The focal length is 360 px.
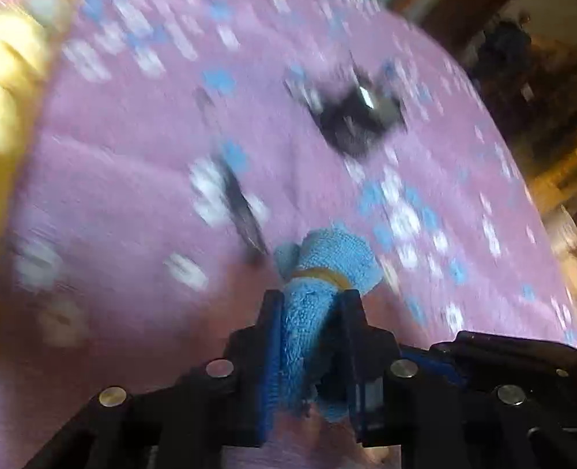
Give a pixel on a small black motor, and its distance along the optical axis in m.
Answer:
[358,113], 0.275 m

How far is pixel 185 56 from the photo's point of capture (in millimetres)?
271

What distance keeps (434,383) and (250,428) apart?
4.1cm

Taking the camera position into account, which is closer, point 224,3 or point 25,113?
point 25,113

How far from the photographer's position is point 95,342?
142 millimetres

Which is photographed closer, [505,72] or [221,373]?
[221,373]

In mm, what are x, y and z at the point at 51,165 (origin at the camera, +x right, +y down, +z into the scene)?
(-138, -37, 169)

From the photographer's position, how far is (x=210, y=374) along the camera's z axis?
0.258 ft

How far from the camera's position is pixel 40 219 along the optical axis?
0.153 m

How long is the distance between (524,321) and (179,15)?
1.621 ft

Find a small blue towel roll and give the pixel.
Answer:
[326, 269]

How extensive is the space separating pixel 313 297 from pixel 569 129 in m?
2.509

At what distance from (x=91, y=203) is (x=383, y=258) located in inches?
8.04

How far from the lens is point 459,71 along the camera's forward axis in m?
0.761

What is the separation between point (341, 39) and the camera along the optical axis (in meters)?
0.454

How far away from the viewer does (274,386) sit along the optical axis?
0.081m

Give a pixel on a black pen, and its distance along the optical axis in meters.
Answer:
(242,212), 0.223 meters

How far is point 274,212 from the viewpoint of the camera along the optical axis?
23.6 cm

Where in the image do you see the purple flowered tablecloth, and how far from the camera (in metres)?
[127, 154], 0.200 metres

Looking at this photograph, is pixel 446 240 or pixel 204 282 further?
pixel 446 240

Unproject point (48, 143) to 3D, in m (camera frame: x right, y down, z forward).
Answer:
(-0.146, -0.051, 0.173)
